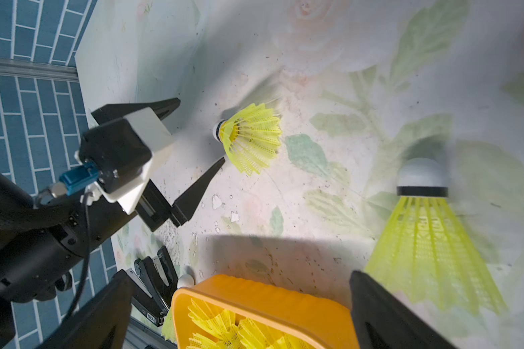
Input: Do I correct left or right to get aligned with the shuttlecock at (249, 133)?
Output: Right.
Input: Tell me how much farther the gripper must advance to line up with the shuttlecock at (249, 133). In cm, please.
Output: 17.9 centimeters.
